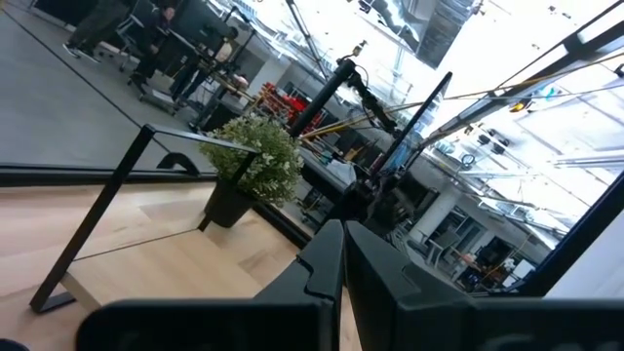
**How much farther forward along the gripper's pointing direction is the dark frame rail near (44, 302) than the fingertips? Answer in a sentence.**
The approach depth from the fingertips to the dark frame rail near (44, 302) is about 11.7 cm.

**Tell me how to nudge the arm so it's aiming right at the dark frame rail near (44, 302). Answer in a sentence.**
To aim the arm at the dark frame rail near (44, 302), jog it 24.1 cm to the left and 13.5 cm down.

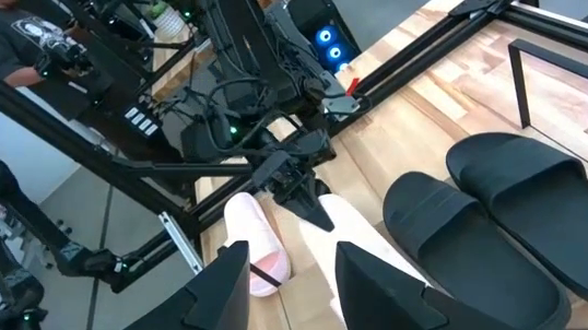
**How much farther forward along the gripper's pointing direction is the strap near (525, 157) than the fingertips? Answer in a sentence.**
The approach depth from the fingertips to the strap near (525, 157) is about 26.1 cm.

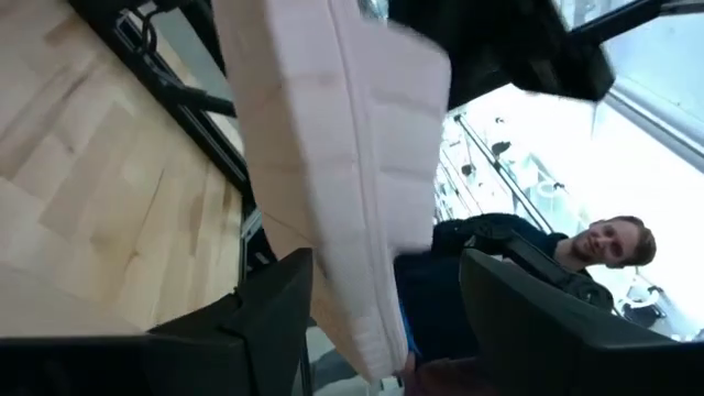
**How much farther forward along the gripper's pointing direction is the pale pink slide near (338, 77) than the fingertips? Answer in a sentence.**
The approach depth from the fingertips to the pale pink slide near (338, 77) is about 2.3 cm.

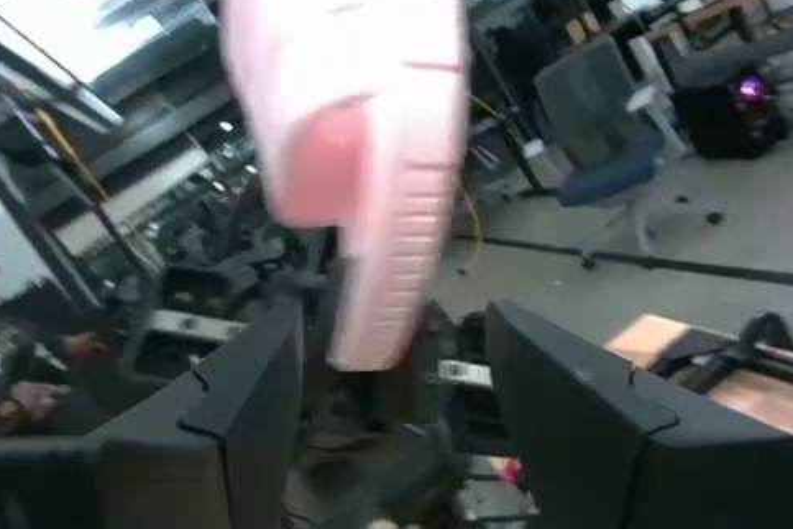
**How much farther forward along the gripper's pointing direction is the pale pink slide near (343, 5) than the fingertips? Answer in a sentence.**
The approach depth from the fingertips to the pale pink slide near (343, 5) is about 6.3 cm.

